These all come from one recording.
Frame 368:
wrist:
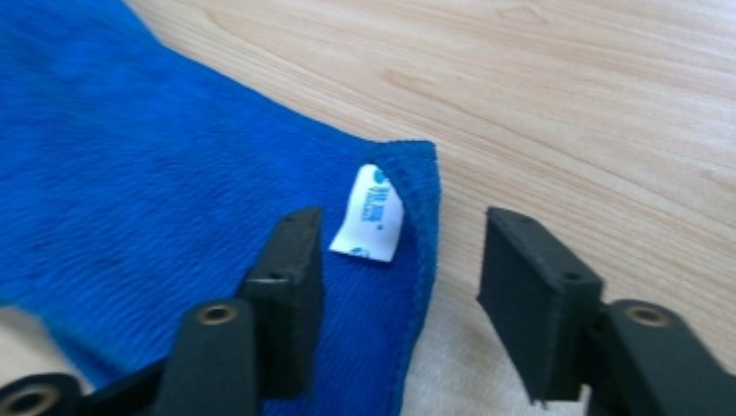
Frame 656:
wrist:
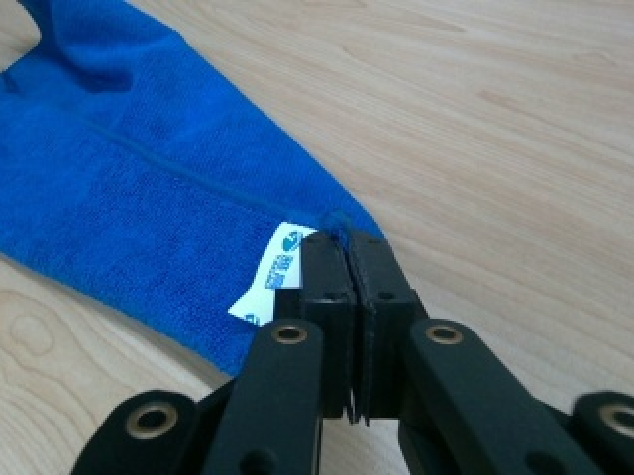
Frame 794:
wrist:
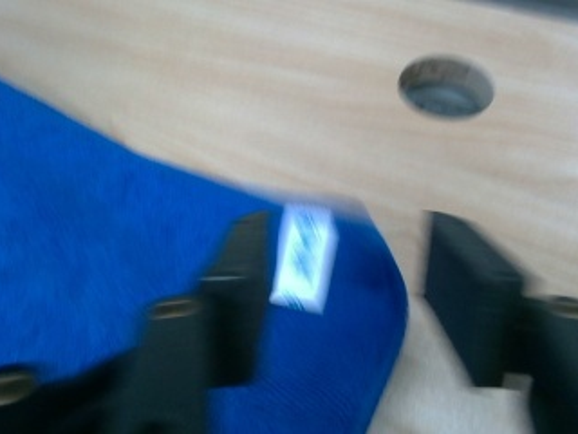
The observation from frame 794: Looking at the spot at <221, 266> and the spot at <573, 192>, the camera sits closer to the spot at <221, 266>.
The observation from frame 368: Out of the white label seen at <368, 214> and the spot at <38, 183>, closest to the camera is the white label seen at <368, 214>.
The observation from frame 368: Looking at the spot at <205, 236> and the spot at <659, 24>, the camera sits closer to the spot at <205, 236>.
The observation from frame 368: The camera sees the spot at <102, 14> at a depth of 19.2 cm.
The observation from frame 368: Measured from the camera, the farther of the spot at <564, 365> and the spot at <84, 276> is the spot at <84, 276>.
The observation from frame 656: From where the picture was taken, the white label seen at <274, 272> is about 16.7 cm away.
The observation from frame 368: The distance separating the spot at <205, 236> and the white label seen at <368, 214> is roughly 4.9 cm.
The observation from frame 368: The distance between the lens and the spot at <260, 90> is 17.3 cm.
